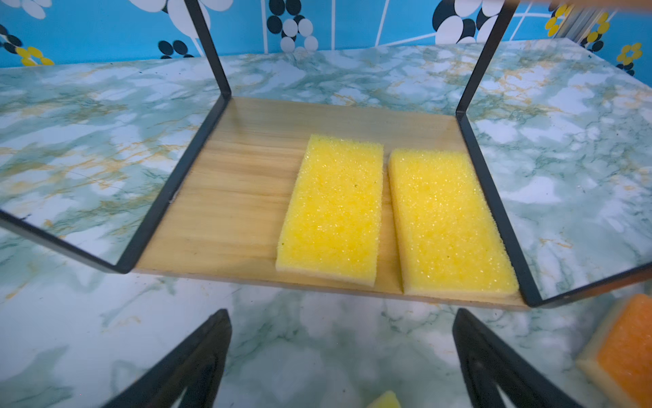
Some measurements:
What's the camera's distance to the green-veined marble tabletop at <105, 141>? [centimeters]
24.2
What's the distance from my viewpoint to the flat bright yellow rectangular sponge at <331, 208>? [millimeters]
169
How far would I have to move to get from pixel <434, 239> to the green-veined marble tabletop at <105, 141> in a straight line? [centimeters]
33.5
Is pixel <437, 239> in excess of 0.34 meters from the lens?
no
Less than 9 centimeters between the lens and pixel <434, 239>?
no
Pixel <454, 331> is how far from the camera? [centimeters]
9.6
